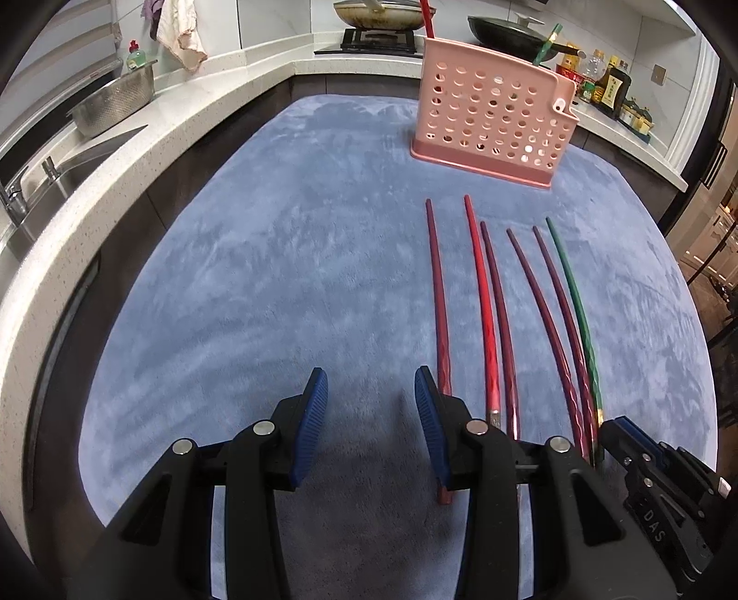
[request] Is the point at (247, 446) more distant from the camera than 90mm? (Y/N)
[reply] N
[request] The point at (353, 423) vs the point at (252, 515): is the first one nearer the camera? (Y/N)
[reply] N
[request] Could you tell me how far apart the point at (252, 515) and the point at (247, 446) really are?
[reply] 24mm
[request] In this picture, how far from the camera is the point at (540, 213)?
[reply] 257mm
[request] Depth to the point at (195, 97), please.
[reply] 337mm
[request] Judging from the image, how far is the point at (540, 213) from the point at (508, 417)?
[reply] 223mm
